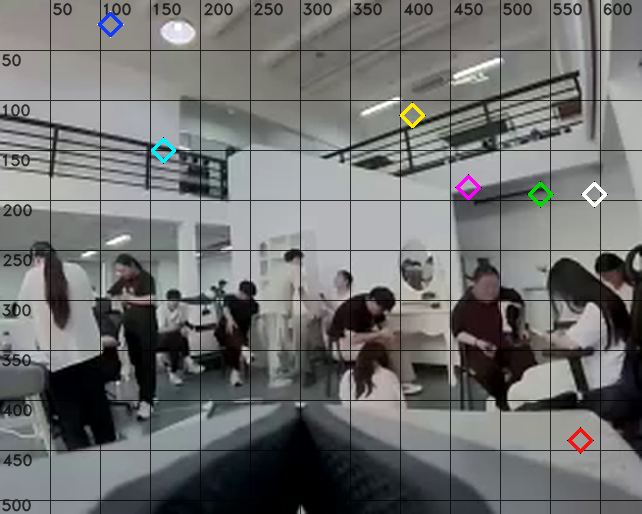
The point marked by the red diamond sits 0.67 m from the camera.
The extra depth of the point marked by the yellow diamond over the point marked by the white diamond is 4.01 m.
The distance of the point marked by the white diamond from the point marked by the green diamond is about 0.84 m.
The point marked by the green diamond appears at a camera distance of 5.19 m.
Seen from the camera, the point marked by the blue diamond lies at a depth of 5.05 m.
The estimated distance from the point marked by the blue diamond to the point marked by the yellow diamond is 7.31 m.
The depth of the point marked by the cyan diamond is 5.75 m.
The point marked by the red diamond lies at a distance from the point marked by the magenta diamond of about 4.99 m.
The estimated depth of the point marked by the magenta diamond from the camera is 5.13 m.
